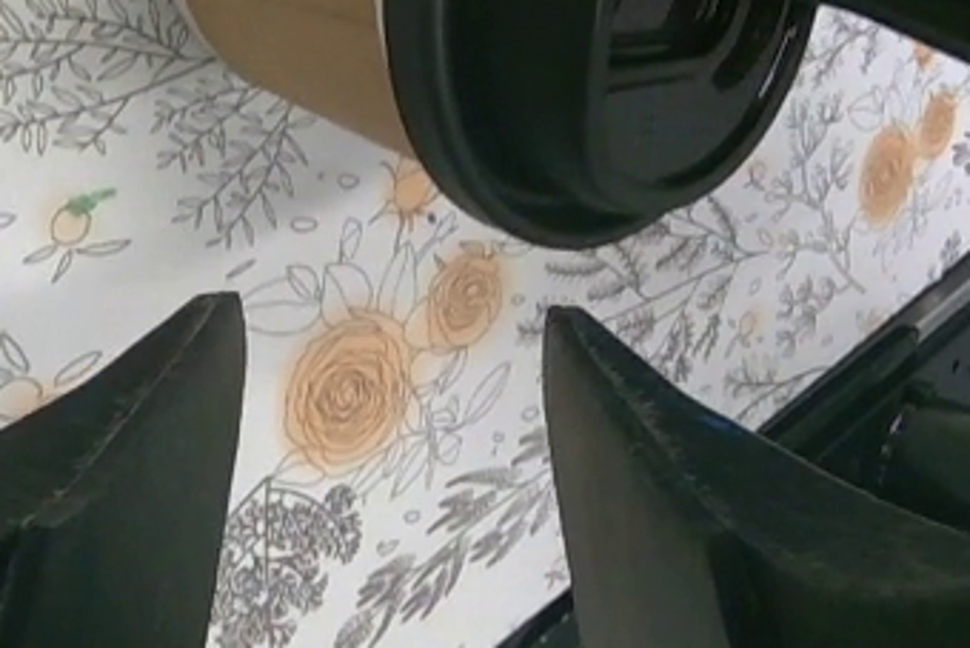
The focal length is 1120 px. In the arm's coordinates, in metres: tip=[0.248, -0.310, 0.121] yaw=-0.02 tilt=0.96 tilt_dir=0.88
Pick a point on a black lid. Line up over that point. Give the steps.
Black lid: pixel (583, 84)
Where the gripper would land: (62, 214)
Offset right in the picture ≈ 0.018 m
Offset up in the picture ≈ 0.032 m
Picture right, in the arm's axes = (cos(yaw), sin(yaw)) = (cos(-0.02), sin(-0.02)) = (1.000, -0.020)
Picture up, in the arm's axes = (-sin(yaw), cos(yaw)) = (0.020, 1.000)
Move = offset right × picture right + offset up × picture up = 0.018 × (1.000, -0.020) + 0.032 × (0.020, 1.000) = (0.019, 0.032) m
Goal = tip + move = (0.248, -0.310) + (0.019, 0.032) = (0.267, -0.278) m
Distance to move = √(0.019² + 0.032²) = 0.037 m
Lined up before moving (within 0.02 m)? 0.037 ≥ 0.02, so no
